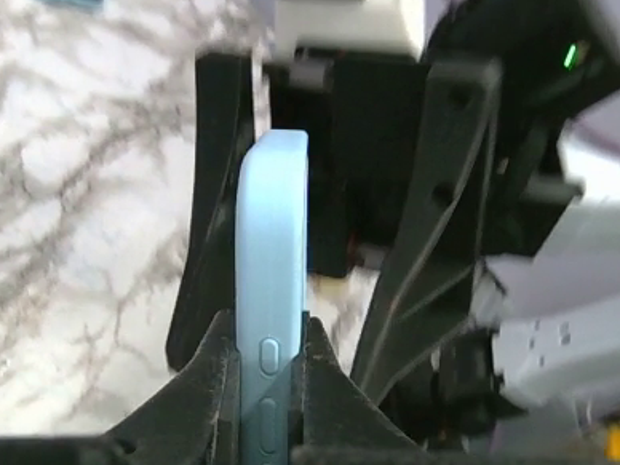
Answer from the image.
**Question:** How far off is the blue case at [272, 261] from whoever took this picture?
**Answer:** Its depth is about 112 mm.

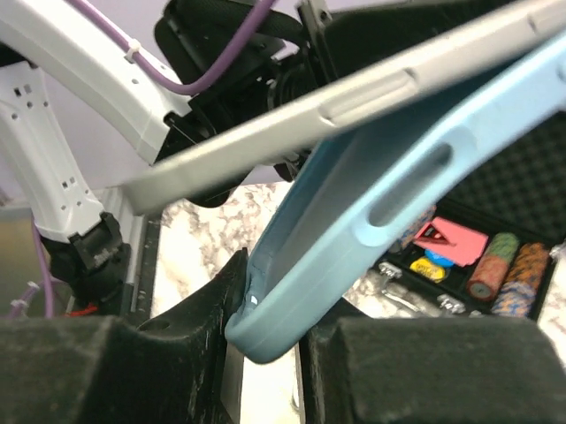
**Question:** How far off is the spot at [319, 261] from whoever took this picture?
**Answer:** Its depth is about 72 mm.

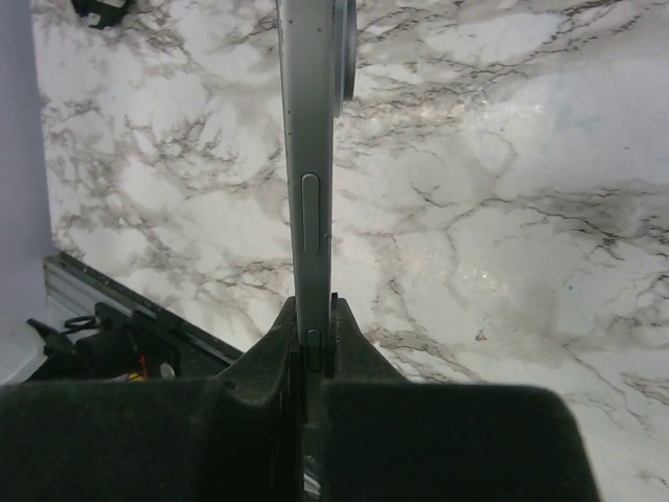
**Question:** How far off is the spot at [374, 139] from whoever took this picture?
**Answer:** Its depth is about 294 mm.

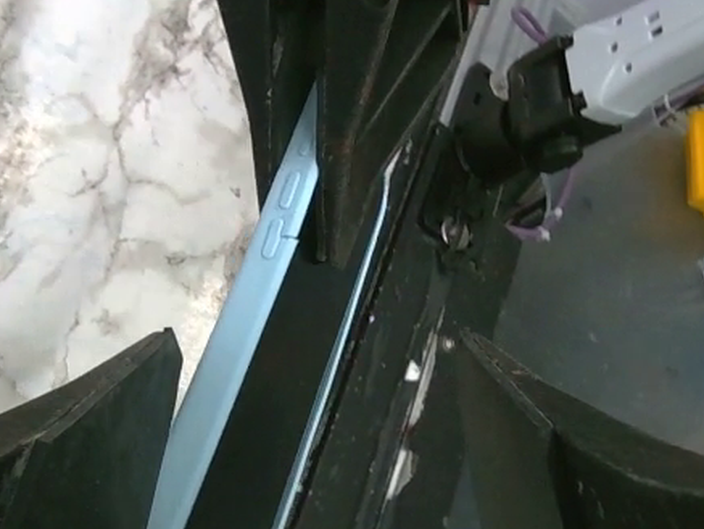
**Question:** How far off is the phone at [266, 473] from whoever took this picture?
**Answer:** Its depth is about 164 mm.

